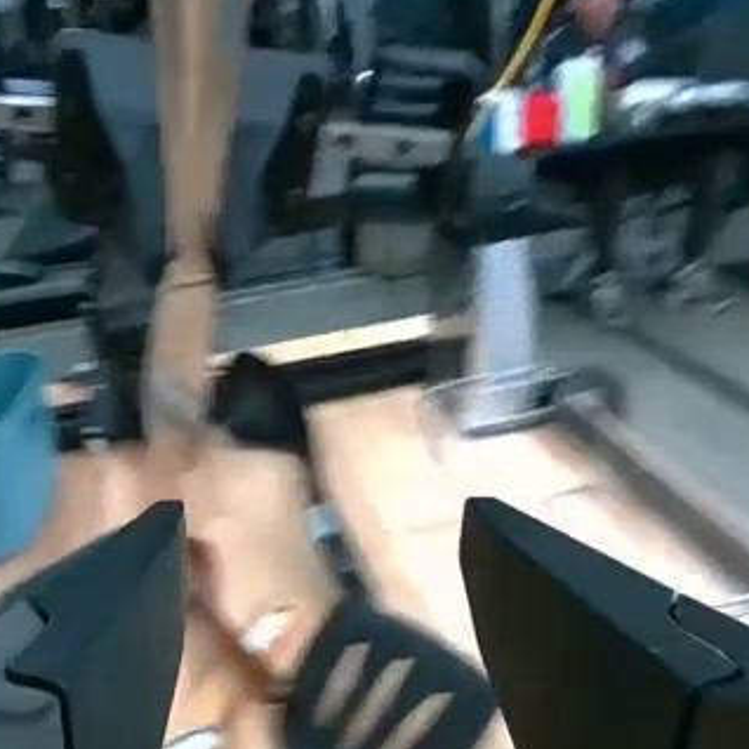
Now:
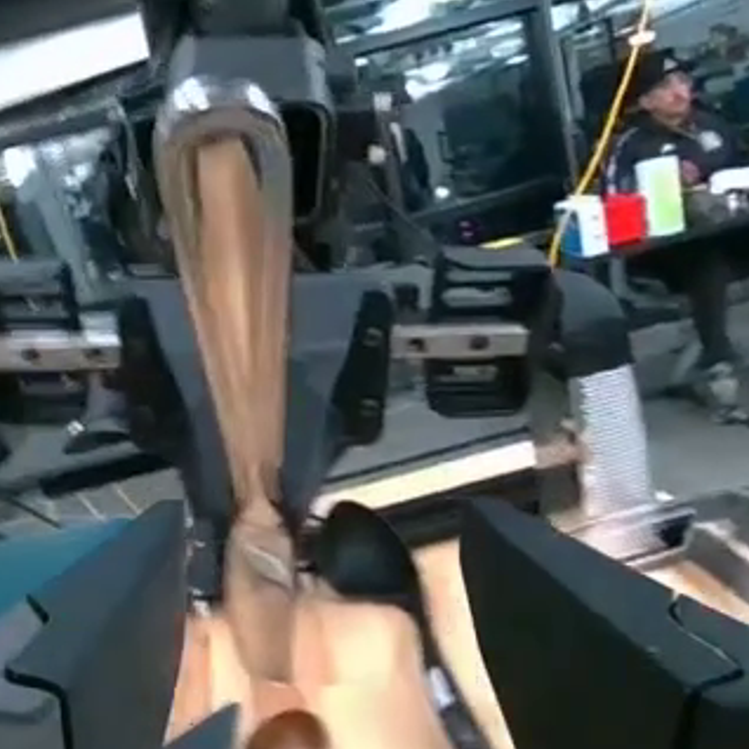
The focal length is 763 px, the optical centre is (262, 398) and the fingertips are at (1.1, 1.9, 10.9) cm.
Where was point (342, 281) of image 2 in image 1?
[284, 59]
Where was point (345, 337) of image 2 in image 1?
[280, 119]
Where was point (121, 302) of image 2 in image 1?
[52, 61]
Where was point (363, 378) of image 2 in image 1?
[292, 166]
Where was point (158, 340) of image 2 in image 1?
[93, 97]
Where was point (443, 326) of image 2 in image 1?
[372, 126]
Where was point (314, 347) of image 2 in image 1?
[253, 117]
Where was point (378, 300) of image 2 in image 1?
[314, 85]
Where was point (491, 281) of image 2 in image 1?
[422, 88]
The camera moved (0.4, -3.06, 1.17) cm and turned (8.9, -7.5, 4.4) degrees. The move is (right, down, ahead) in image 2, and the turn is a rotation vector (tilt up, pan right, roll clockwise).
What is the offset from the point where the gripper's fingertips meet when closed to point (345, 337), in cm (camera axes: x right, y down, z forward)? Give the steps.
Same point in image 1: (280, 119)
Lens distortion: small
Corrected for the turn = (280, 119) rotated by (-8.9, 7.5, -4.4) degrees = (362, 241)
Parallax in y = 241 - 337 = -96 px
Pixels from centre = 241 - 398 = -157 px
Depth = (focal length * move down - pixels from centre * move ahead) / parallax = (763 * (-3.06) - (-157) * 1.17) / (-96) = (-2334.78 - (-183.69)) / (-96) = -2151.09 / (-96) = 22.4 cm
Right of the camera = (x - centre x) * depth / focal length = (345 - 262) * 22.4 / 763 = 2.4 cm
Down from the camera = (y - centre y) * depth / focal length = (337 - 398) * 22.4 / 763 = -1.8 cm
Offset = (right, down, depth) - fingertips = (2.4, -1.8, 22.4) - (1.1, 1.9, 10.9) = (1.3, -3.7, 11.5) cm
If I closed now, would that point be between the fingertips? no
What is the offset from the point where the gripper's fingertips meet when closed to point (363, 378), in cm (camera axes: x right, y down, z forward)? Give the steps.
Same point in image 1: (292, 166)
Lens distortion: small
Corrected for the turn = (292, 166) rotated by (-8.9, 7.5, -4.4) degrees = (377, 283)
Parallax in y = 283 - 378 = -95 px
Pixels from centre = 283 - 398 = -115 px
Depth = (focal length * move down - pixels from centre * move ahead) / parallax = (763 * (-3.06) - (-115) * 1.17) / (-95) = (-2334.78 - (-134.55)) / (-95) = -2200.23 / (-95) = 23.2 cm
Right of the camera = (x - centre x) * depth / focal length = (363 - 262) * 23.2 / 763 = 3.1 cm
Down from the camera = (y - centre y) * depth / focal length = (378 - 398) * 23.2 / 763 = -0.6 cm
Offset = (right, down, depth) - fingertips = (3.1, -0.6, 23.2) - (1.1, 1.9, 10.9) = (2.0, -2.5, 12.3) cm
If I closed now, would that point be between the fingertips? no
